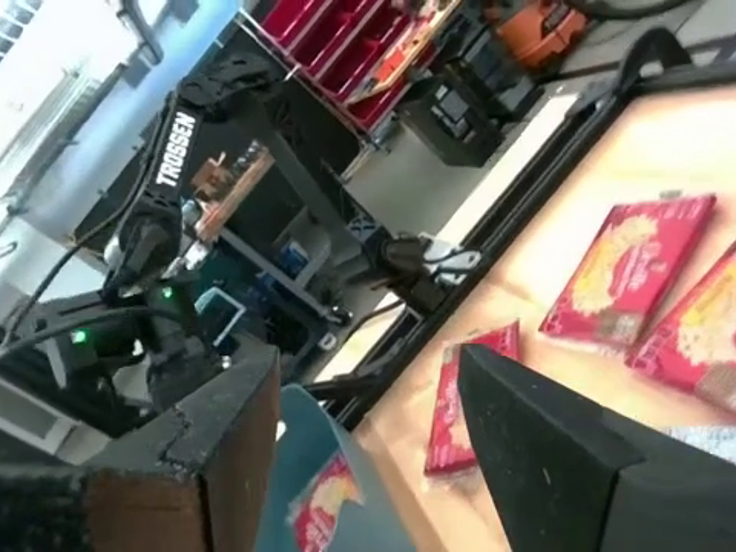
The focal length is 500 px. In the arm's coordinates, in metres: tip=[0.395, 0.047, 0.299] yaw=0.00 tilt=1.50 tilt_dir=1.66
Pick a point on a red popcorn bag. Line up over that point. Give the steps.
Red popcorn bag: at (724, 350)
Spot straight below the gripper: below the image
Error right in the image ≈ 0.068 m
Error up in the image ≈ 0.194 m
Image right, in the arm's axes = (cos(yaw), sin(yaw)) = (cos(0.00), sin(0.00)) = (1.000, 0.000)
Image up, in the arm's axes = (-sin(yaw), cos(yaw)) = (0.000, 1.000)
Move = error right × image right + error up × image up = 0.068 × (1.000, 0.000) + 0.194 × (0.000, 1.000) = (0.068, 0.194) m
New position = tip + move = (0.395, 0.047) + (0.068, 0.194) = (0.463, 0.241) m
Length of the move = √(0.068² + 0.194²) = 0.206 m
Already lined up (within 0.02 m)? 0.206 ≥ 0.02, so no
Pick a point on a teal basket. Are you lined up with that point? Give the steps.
Teal basket: at (370, 529)
Spot straight below the gripper: below the image
Error right in the image ≈ -0.218 m
Error up in the image ≈ 0.183 m
Image right, in the arm's axes = (cos(yaw), sin(yaw)) = (cos(0.00), sin(0.00)) = (1.000, 0.000)
Image up, in the arm's axes = (-sin(yaw), cos(yaw)) = (0.000, 1.000)
Move = error right × image right + error up × image up = -0.218 × (1.000, 0.000) + 0.183 × (0.000, 1.000) = (-0.218, 0.183) m
New position = tip + move = (0.395, 0.047) + (-0.218, 0.183) = (0.177, 0.230) m
Length of the move = √((-0.218)² + 0.183²) = 0.285 m
Lined up (within 0.02 m)? 0.285 ≥ 0.02, so no
